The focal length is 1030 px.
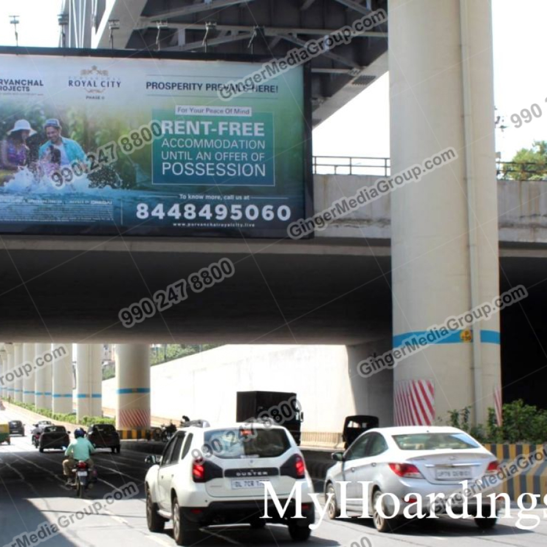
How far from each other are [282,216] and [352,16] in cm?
1282

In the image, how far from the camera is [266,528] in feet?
50.6

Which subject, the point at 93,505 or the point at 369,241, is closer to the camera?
the point at 93,505

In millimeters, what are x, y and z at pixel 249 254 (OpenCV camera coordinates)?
(-654, -521, 28031)

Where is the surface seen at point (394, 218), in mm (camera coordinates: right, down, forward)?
(3126, -1418, 26531)

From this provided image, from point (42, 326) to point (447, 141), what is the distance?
25887 mm

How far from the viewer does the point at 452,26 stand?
26266mm

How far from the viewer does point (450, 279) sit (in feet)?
83.7

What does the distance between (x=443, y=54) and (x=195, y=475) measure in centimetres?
1615

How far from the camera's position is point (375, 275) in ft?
106

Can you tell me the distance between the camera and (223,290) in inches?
1351

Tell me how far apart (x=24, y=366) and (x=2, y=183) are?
59.8 ft

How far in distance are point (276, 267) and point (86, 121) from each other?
723cm

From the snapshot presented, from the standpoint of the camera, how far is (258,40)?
3912 centimetres

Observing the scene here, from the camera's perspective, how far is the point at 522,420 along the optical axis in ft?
77.8

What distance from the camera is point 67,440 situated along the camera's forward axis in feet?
182

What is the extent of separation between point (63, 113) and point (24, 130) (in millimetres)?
1102

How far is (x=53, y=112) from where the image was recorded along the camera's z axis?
26.8m

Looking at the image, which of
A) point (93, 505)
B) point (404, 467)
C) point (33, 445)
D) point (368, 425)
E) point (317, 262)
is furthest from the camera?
point (33, 445)

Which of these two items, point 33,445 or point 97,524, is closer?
point 97,524

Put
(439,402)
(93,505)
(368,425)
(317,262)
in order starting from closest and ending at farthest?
1. (93,505)
2. (439,402)
3. (317,262)
4. (368,425)

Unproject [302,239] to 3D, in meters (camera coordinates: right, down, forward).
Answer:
(0.77, -0.90, 27.31)

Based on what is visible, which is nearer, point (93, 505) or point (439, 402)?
point (93, 505)
